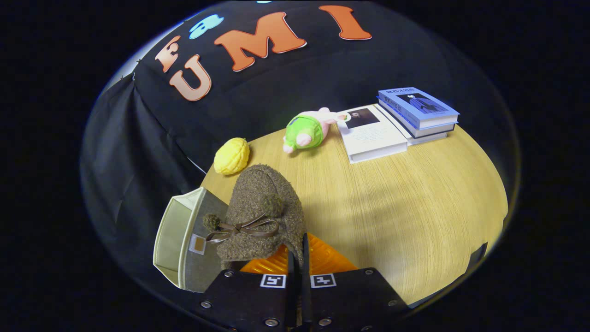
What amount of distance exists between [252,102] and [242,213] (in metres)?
0.688

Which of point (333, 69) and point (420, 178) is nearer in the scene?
point (420, 178)

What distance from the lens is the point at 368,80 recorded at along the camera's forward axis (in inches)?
19.08

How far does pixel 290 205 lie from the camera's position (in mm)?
139

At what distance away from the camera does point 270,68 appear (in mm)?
489

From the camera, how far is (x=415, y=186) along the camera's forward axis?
0.249 metres

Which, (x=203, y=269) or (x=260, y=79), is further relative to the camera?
(x=260, y=79)

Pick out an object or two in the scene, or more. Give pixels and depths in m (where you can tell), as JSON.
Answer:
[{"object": "beige fabric storage box", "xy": [182, 239]}, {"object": "white book", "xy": [375, 138], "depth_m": 0.344}, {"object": "brown fuzzy shoe", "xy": [257, 208], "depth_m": 0.128}, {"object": "yellow ribbed toy", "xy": [232, 156], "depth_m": 0.509}]

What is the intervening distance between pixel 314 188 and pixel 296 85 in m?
0.517

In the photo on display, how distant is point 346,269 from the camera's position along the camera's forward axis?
7.5 centimetres

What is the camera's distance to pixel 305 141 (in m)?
0.380

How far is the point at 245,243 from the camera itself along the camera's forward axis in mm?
101

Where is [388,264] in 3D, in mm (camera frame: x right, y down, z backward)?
(147, 175, -172)

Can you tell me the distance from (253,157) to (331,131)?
0.324 m

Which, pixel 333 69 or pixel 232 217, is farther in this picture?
pixel 333 69

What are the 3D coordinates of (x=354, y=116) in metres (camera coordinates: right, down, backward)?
(0.185, -0.213, -0.453)

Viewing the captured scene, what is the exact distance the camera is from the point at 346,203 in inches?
11.74

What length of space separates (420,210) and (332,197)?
0.195 metres
